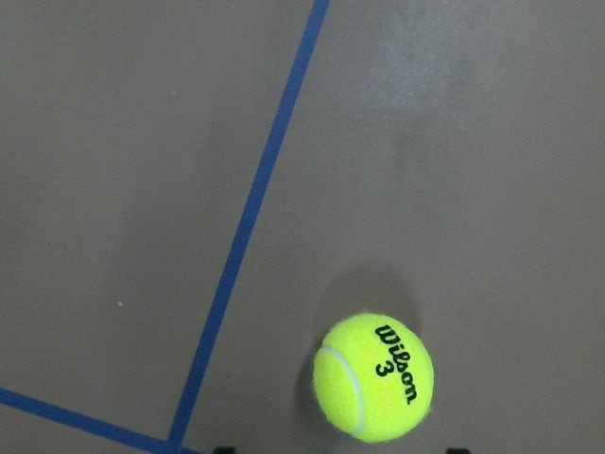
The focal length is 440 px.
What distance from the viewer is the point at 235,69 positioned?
0.969 feet

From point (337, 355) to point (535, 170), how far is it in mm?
182

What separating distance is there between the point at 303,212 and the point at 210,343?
107 mm

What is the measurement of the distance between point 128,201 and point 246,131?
3.63 inches

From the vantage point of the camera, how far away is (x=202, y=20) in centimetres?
29.7

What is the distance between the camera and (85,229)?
0.960ft

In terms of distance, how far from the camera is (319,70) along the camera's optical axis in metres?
0.295

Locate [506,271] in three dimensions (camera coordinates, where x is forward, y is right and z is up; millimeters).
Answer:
(289, 135, -31)

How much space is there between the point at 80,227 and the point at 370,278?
0.197 metres

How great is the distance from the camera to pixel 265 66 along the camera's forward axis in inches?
11.62

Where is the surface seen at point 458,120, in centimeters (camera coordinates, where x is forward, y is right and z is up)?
(29.3, 10.5, 7.0)

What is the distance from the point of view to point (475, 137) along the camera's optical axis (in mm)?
292

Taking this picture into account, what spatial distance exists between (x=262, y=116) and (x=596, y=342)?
0.877ft

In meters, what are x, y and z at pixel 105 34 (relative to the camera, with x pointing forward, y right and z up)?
(0.297, -0.135, 0.131)

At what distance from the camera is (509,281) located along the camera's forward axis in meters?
0.289

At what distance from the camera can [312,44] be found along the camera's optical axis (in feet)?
0.969

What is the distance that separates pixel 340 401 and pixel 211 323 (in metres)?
0.106

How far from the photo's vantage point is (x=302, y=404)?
0.941 ft
